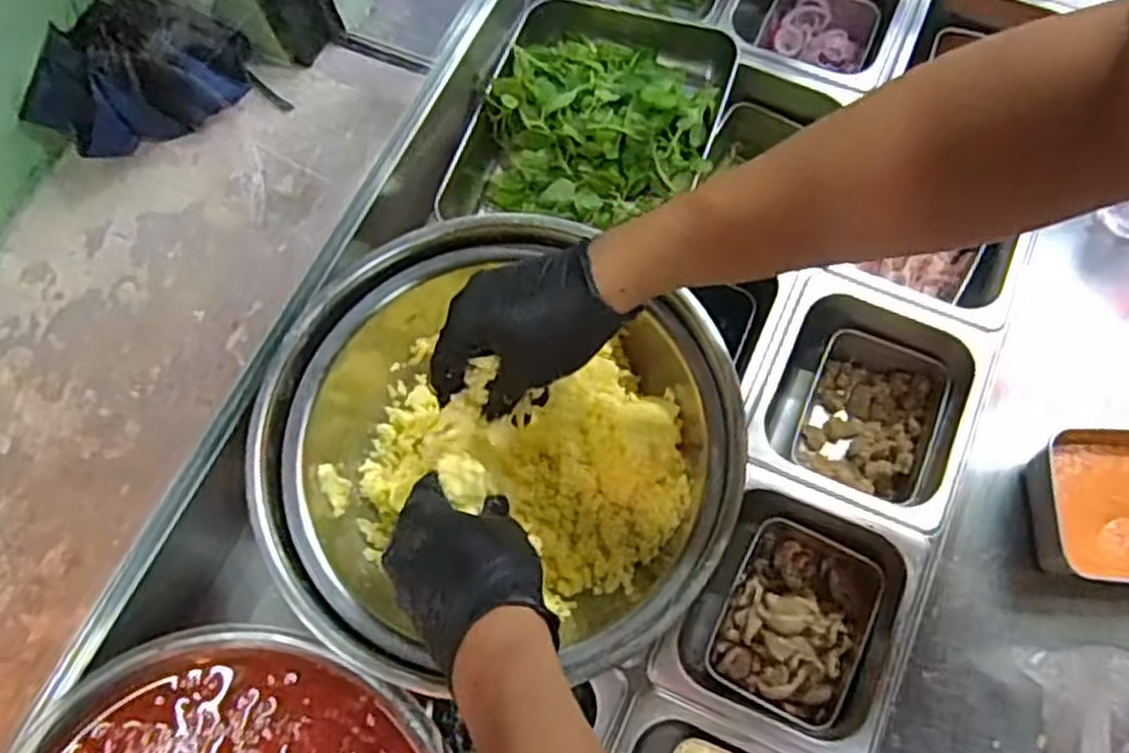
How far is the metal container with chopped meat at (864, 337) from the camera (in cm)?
65.8
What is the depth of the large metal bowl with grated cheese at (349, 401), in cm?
54.5
